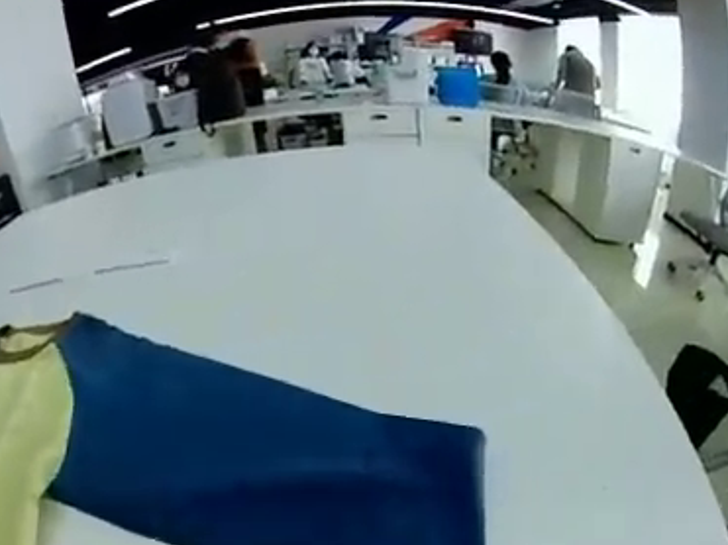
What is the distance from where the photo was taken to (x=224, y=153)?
2.46 m

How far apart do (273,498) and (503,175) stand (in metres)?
3.82

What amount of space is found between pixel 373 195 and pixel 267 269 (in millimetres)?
250

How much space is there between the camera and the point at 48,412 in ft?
0.69

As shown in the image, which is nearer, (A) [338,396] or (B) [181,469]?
(B) [181,469]

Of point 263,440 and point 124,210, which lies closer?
point 263,440

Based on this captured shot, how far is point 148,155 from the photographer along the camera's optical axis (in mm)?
2171

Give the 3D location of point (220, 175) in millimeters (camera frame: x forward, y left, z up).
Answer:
(808, 281, 212)

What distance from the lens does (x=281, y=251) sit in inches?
17.24

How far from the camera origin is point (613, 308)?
1.82 metres

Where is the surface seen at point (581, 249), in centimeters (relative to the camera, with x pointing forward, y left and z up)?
(233.9, -134.5, 21.9)

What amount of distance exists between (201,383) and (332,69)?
5513 millimetres

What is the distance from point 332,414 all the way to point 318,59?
5.60 meters

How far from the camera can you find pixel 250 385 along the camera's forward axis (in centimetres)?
25.1

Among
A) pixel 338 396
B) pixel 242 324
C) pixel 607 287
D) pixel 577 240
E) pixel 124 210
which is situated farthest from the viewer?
pixel 577 240

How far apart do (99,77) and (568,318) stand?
6475 mm

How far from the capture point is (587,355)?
0.882ft

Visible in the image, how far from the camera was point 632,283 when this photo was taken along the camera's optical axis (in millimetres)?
2036

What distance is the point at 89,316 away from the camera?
33.1 cm

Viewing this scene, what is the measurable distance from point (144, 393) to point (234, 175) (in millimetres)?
628

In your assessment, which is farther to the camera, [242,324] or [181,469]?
[242,324]

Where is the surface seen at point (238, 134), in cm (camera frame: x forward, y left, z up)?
(270.6, 81.4, 100.5)

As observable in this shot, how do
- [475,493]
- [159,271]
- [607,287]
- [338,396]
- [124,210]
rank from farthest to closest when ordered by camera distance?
1. [607,287]
2. [124,210]
3. [159,271]
4. [338,396]
5. [475,493]
